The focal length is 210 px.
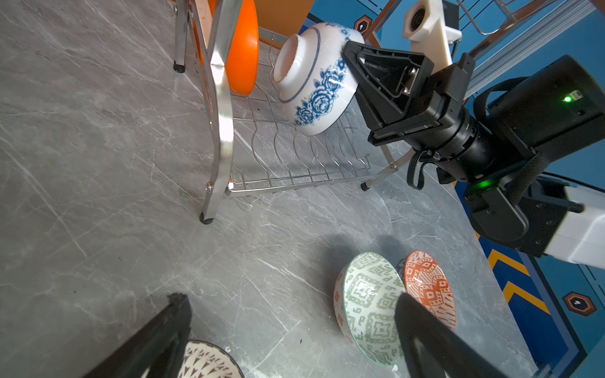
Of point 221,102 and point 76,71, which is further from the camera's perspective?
point 76,71

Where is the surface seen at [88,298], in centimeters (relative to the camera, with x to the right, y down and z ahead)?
(-18.1, 9.3, 18.5)

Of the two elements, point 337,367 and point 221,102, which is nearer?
point 221,102

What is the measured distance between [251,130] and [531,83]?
32.7cm

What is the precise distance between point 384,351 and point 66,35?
1.779ft

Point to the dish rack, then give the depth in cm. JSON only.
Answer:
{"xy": [219, 108], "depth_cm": 15.2}

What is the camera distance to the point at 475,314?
1.494ft

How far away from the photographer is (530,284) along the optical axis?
557mm

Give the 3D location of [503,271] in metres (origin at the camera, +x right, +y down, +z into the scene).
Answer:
(0.591, 0.229, 0.600)

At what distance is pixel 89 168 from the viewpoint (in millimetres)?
222

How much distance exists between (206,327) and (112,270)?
0.10 meters

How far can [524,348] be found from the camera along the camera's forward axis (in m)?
0.50

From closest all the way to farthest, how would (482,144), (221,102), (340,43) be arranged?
(221,102) → (340,43) → (482,144)

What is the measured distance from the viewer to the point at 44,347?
0.537ft

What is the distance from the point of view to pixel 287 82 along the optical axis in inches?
8.61

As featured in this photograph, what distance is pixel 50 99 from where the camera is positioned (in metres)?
0.23

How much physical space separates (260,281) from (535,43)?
899mm

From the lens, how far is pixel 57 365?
6.42 inches
